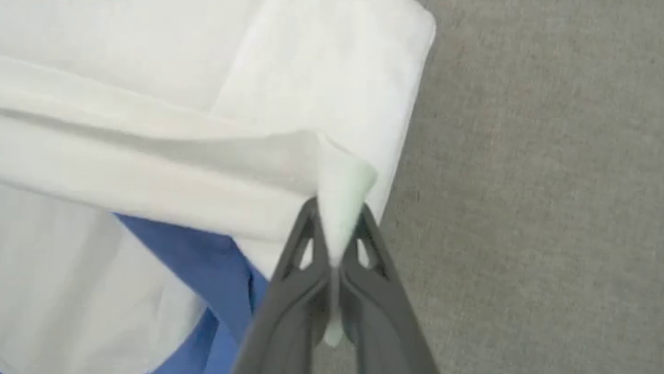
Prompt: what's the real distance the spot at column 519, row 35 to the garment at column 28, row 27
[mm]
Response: 223

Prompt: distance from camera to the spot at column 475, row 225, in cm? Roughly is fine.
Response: 19

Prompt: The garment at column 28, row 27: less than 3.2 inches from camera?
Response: no

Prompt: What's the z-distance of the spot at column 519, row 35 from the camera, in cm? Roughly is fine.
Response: 20

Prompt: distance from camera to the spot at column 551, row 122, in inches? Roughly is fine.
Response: 8

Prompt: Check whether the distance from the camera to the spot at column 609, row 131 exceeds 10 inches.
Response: no

